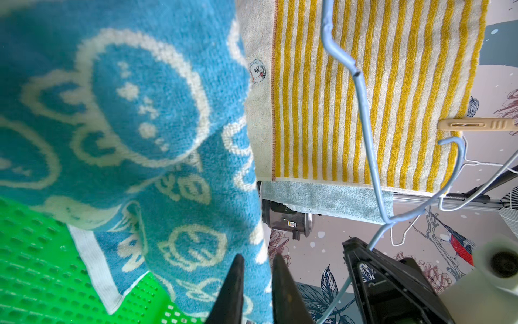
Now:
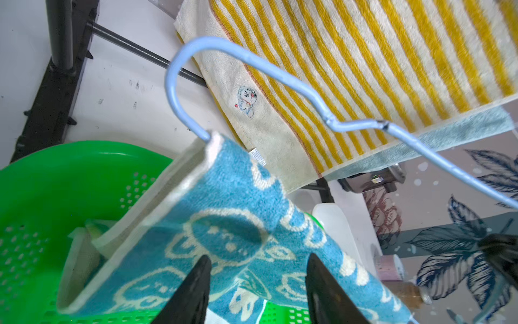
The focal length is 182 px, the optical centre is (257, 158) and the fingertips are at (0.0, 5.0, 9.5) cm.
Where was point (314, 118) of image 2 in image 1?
[296, 129]
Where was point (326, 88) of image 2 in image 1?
[321, 111]
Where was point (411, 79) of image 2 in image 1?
[374, 144]
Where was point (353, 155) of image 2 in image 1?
[309, 176]
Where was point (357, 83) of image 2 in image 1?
[343, 123]
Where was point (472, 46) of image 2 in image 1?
[415, 145]
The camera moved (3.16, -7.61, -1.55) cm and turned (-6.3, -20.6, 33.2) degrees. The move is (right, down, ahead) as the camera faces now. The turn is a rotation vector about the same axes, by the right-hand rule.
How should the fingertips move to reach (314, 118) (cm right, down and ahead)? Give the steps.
Same point in image 1: (296, 129)
Lens distortion: small
With the camera's turn undone = (296, 129) rotated by (6.3, 20.6, -33.2) degrees = (338, 63)
Shift in y = 63 - 118 = -55 px
Pixels from centre = 63 - 158 = -95 px
Depth = (focal length * move down - pixels from centre * move ahead) / shift = (182 * (-7.61) - (-95) * (-1.55)) / (-55) = (-1385.02 - 147.25) / (-55) = -1532.27 / (-55) = 27.9 cm
Right of the camera ~ 8.7 cm
Down from the camera ~ -5.7 cm
From the fingertips = (right, down, depth) - fingertips = (8.7, -5.7, 27.9) - (0.0, 5.0, 9.5) = (8.7, -10.7, 18.4) cm
Would closing now pinch that exact spot? no
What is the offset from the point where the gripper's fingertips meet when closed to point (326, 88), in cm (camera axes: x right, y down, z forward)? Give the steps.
Same point in image 1: (321, 111)
Lens distortion: small
With the camera's turn undone = (321, 111) rotated by (6.3, 20.6, -33.2) degrees = (355, 23)
Shift in y = 23 - 88 = -65 px
Pixels from centre = 23 - 158 = -135 px
Depth = (focal length * move down - pixels from centre * move ahead) / shift = (182 * (-7.61) - (-135) * (-1.55)) / (-65) = (-1385.02 - 209.25) / (-65) = -1594.27 / (-65) = 24.5 cm
Right of the camera ~ 9.2 cm
Down from the camera ~ -8.8 cm
From the fingertips = (right, down, depth) - fingertips = (9.2, -8.8, 24.5) - (0.0, 5.0, 9.5) = (9.2, -13.8, 15.0) cm
Would closing now pinch that exact spot? no
